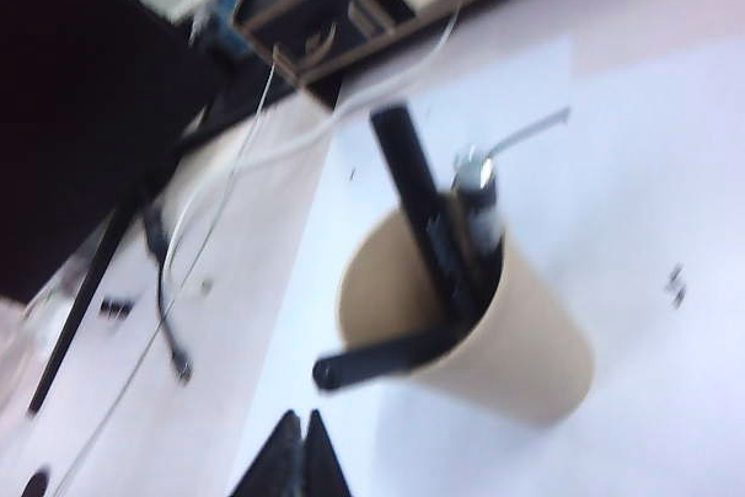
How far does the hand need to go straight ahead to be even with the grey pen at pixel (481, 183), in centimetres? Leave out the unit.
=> 7.3
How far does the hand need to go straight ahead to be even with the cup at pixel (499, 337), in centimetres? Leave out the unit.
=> 6.6
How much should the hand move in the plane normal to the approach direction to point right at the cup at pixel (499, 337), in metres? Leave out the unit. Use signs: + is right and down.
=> 0.052, 0.047
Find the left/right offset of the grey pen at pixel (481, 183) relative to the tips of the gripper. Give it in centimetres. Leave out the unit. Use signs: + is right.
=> 4.1
